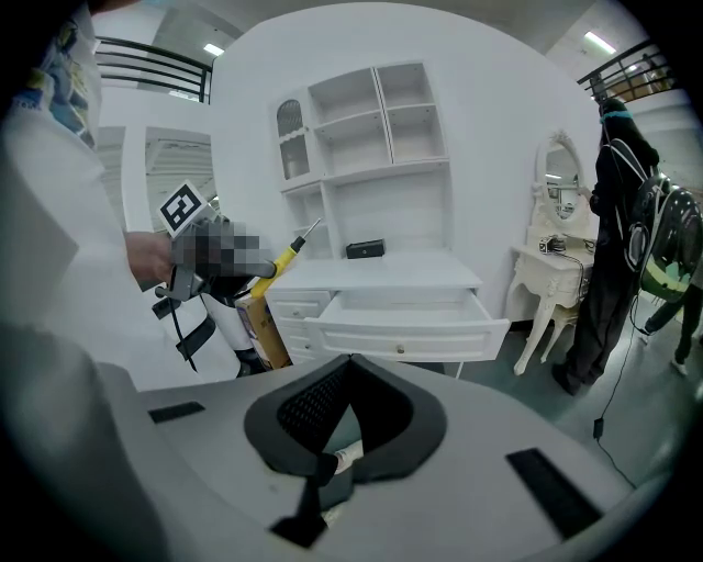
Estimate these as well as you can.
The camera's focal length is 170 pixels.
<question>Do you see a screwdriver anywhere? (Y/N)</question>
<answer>Y</answer>
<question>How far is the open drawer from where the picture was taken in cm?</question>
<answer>41.9 cm</answer>
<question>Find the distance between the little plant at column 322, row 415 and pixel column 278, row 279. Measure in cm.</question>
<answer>not in the image</answer>
